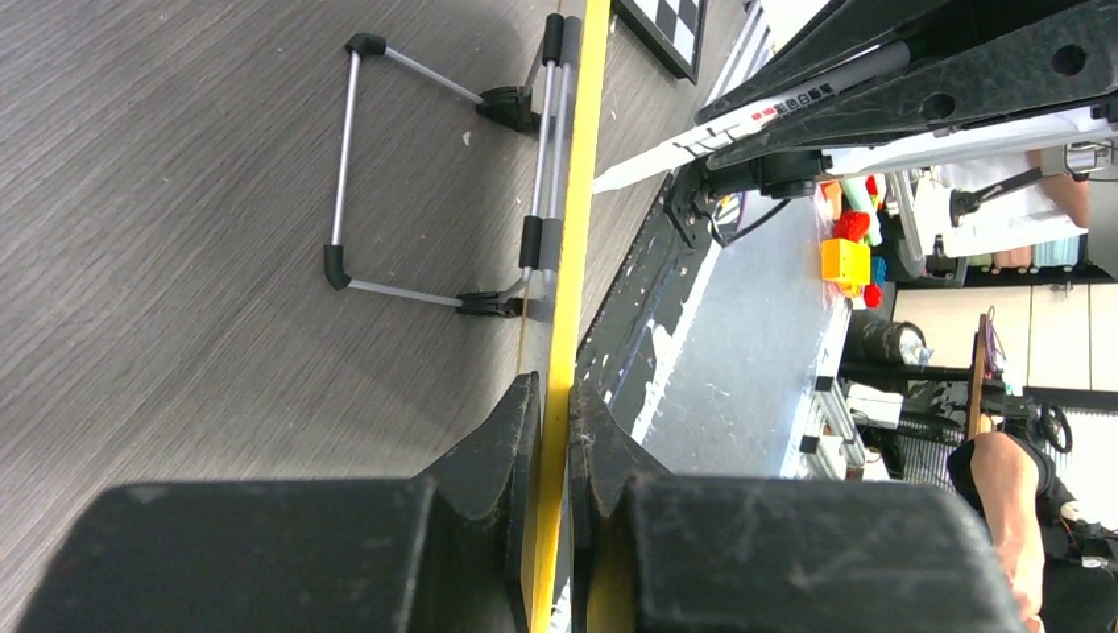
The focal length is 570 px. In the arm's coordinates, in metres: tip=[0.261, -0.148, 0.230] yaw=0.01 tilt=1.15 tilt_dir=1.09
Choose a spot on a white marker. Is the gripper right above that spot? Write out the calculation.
White marker: at (738, 124)
Spot straight below the gripper: (254, 371)
Offset right in the picture ~ 0.079 m
Offset up in the picture ~ 0.090 m
Picture right, in the arm's axes = (cos(yaw), sin(yaw)) = (cos(0.01), sin(0.01)) = (1.000, 0.010)
Picture up, in the arm's axes = (-sin(yaw), cos(yaw)) = (-0.010, 1.000)
Move = offset right * picture right + offset up * picture up = 0.079 * (1.000, 0.010) + 0.090 * (-0.010, 1.000) = (0.078, 0.091) m
New position = tip + move = (0.261, -0.148) + (0.078, 0.091) = (0.339, -0.057) m
Distance to move = sqrt(0.078**2 + 0.091**2) = 0.120 m
Lined up (within 0.02 m)? 0.120 >= 0.02, so no
